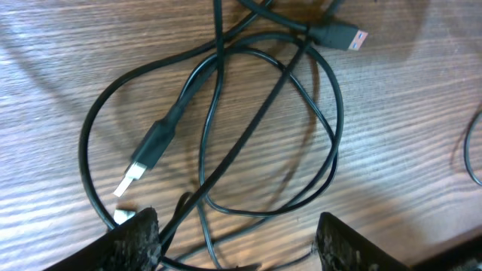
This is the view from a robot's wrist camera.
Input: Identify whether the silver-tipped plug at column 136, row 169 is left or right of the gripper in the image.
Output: left
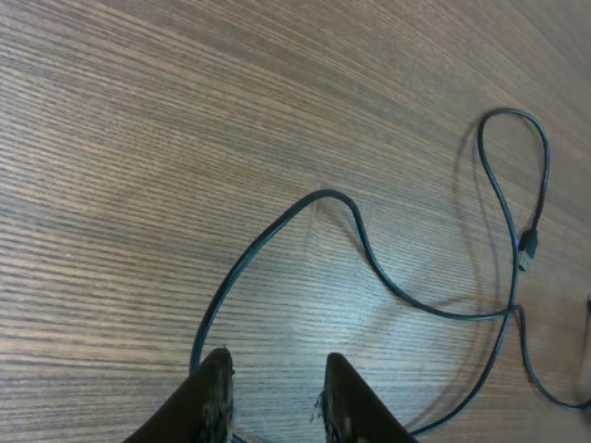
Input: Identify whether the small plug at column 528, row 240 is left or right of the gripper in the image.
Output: right
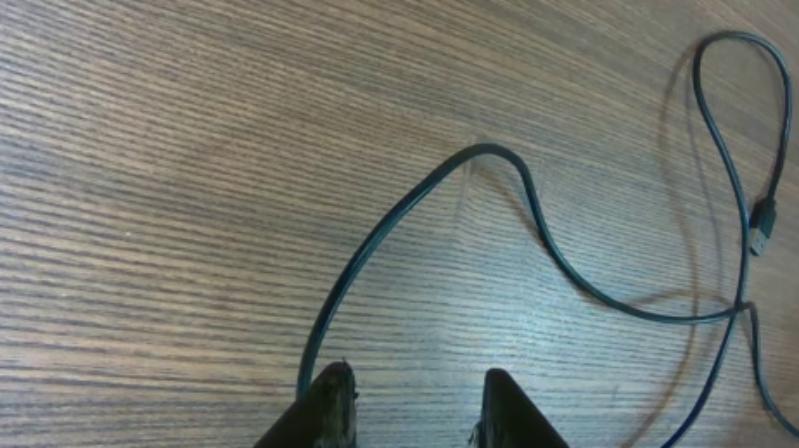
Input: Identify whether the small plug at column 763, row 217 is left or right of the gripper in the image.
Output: right
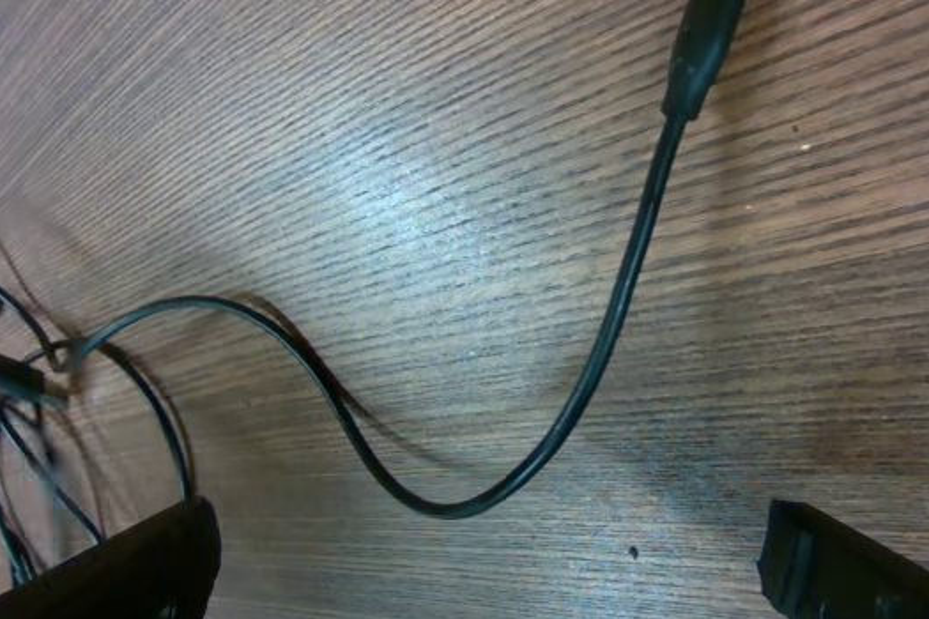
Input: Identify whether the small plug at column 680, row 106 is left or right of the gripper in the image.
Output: right
